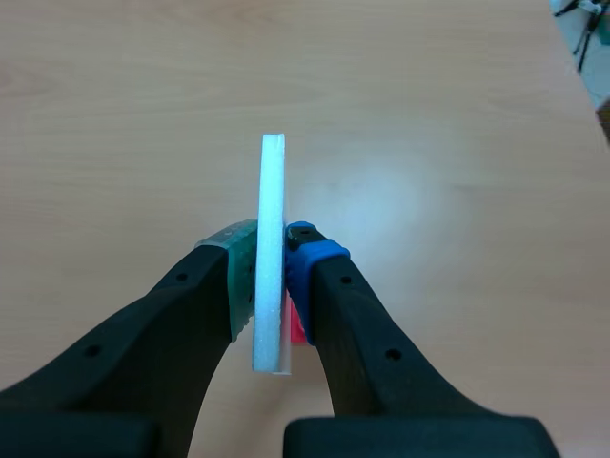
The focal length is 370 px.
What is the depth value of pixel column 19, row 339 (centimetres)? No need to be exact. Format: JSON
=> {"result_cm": 20}
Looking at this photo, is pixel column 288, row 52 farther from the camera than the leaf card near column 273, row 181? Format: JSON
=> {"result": true}
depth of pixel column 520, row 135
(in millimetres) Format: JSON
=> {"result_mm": 286}
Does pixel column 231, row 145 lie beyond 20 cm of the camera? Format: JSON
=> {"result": true}
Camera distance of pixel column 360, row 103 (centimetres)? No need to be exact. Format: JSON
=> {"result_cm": 29}
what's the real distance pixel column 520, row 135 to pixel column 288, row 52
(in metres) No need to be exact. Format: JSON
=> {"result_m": 0.20}
